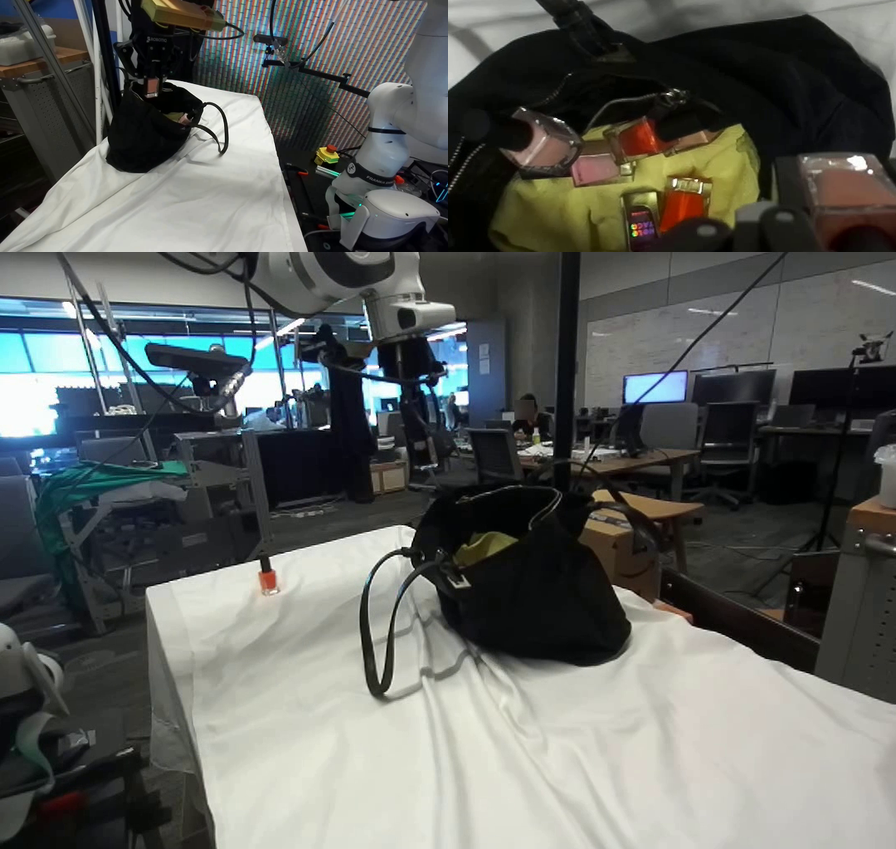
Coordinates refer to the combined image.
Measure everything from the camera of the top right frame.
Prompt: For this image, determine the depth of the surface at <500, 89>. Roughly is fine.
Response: Maybe 29 cm.

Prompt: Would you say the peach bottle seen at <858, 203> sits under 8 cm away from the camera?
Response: No.

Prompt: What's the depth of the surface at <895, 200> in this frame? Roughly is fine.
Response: That's 14 cm.

